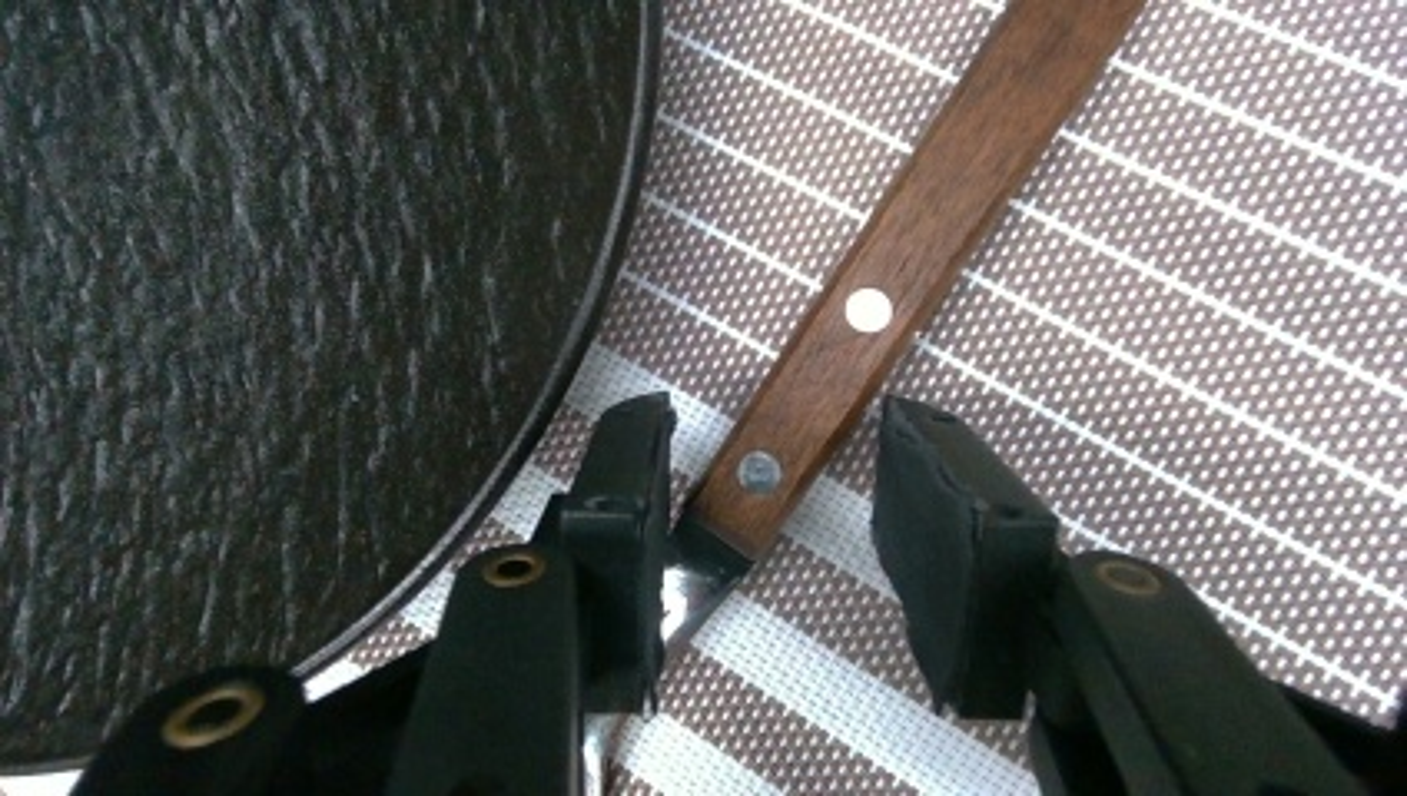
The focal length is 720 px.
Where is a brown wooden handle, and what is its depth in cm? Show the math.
Pixel: (930, 213)
Edge pixels: (864, 229), (947, 283)
Apparent span = √((947 − 864)² + (283 − 229)²) = 99 px
True span ≈ 1.2 cm
Distance = focal length × true span ÷ apparent span = 720 × 1.2 ÷ 99 = 8.7 cm
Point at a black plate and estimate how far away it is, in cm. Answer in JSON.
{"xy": [280, 283], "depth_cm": 11.8}
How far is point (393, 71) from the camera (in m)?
0.115
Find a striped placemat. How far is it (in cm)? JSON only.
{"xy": [1159, 412], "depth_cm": 10.7}
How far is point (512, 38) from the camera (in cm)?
10.7
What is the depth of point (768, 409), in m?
0.088
